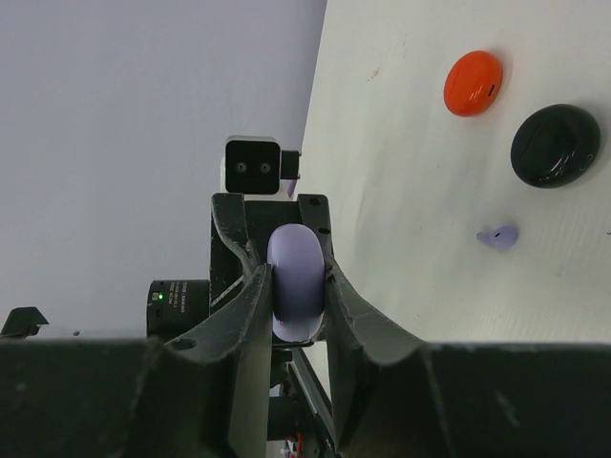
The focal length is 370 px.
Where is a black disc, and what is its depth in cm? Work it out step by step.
Location: (557, 142)
Edge pixels: (527, 118), (582, 173)
Span in pixels = sqrt((582 - 527)**2 + (173 - 118)**2) = 78 px
Actual span ~ 4.7 cm
Depth = focal length * actual span / span in pixels = 370 * 4.7 / 78 = 22.3 cm
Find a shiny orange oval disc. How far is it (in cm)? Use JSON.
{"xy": [474, 80], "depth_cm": 27.6}
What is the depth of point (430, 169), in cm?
34.5
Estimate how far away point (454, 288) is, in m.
0.299
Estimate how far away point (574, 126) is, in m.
0.201
